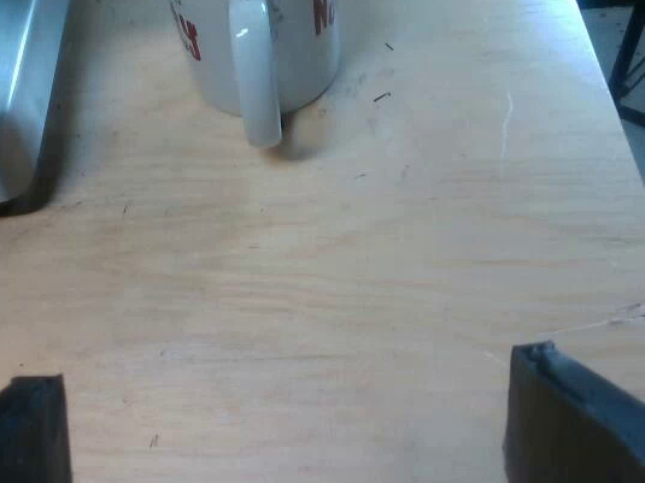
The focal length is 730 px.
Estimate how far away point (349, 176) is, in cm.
34.9
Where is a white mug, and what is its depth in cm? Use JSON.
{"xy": [259, 30], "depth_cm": 29.8}
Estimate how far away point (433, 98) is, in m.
0.37
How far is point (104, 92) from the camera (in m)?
0.40
